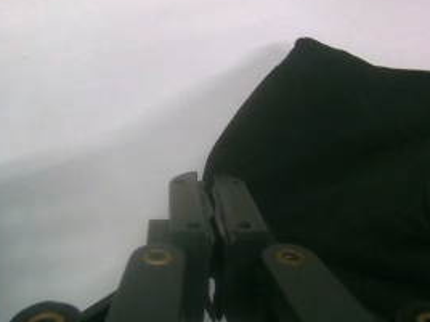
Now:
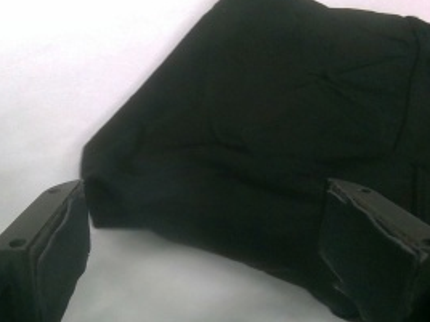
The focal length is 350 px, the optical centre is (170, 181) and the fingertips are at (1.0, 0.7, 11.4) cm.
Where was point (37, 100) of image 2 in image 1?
[114, 155]
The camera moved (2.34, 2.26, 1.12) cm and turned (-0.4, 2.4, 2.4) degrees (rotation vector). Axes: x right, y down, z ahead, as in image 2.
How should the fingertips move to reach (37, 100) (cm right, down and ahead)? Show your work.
In image 1: (114, 155)
Lens distortion: small
Without the rotation = (114, 155) rotated by (0.4, -2.4, -2.4) degrees = (98, 155)
Parallax in x = 98 - 37 = 61 px
Pixels from centre = 98 - 170 = -72 px
Depth = (focal length * move right - pixels from centre * move ahead) / parallax = (350 * 2.34 - (-72) * 1.12) / 61 = (819 - (-80.64)) / 61 = 899.64 / 61 = 14.7 cm
Right of the camera = (x - centre x) * depth / focal length = (37 - 170) * 14.7 / 350 = -5.6 cm
Down from the camera = (y - centre y) * depth / focal length = (100 - 181) * 14.7 / 350 = -3.4 cm
Offset = (right, down, depth) - fingertips = (-5.6, -3.4, 14.7) - (1.0, 0.7, 11.4) = (-6.6, -4.1, 3.3) cm
Is that point where the fingertips would close? no
